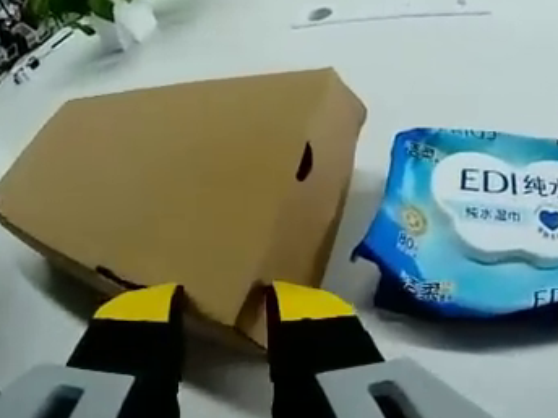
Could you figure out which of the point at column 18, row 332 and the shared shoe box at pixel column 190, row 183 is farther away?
The point at column 18, row 332.
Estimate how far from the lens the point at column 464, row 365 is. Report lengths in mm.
Approx. 156 mm.
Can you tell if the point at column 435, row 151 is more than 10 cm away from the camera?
Yes.
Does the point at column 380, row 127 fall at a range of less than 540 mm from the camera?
Yes.
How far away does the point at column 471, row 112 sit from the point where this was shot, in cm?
Approx. 25.2 cm.
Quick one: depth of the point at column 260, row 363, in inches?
Approx. 7.6 in.
